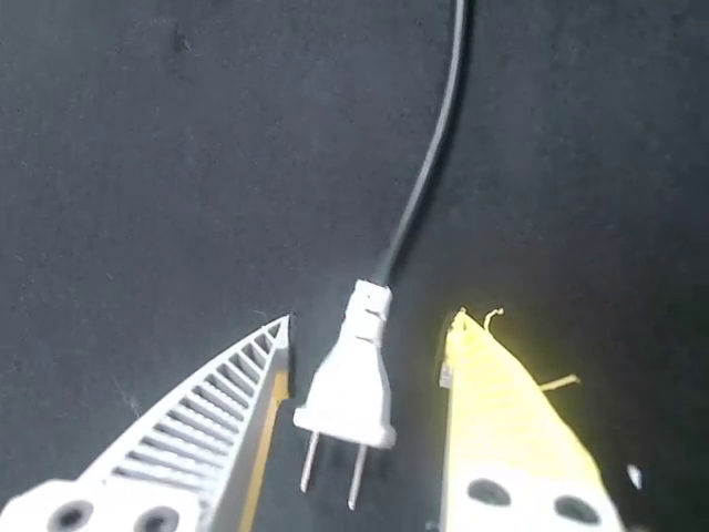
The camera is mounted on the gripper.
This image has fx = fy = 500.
<question>the depth at pixel (143,510)?</question>
<answer>Along the camera's viewing axis, pixel (143,510) is 69 mm out.</answer>
<question>How far does pixel (133,453) lie from the point of view of this shot?</question>
<answer>Pixel (133,453) is at a depth of 83 mm.</answer>
<question>Camera distance of pixel (481,483)?</question>
<answer>The distance between the camera and pixel (481,483) comes out to 77 mm.</answer>
<question>Looking at this photo, is pixel (554,487) farther from the camera than pixel (530,392)?</question>
<answer>no</answer>
<question>From this vantage point, how far off is pixel (104,478)?</question>
<answer>The range from the camera to pixel (104,478) is 77 mm.</answer>
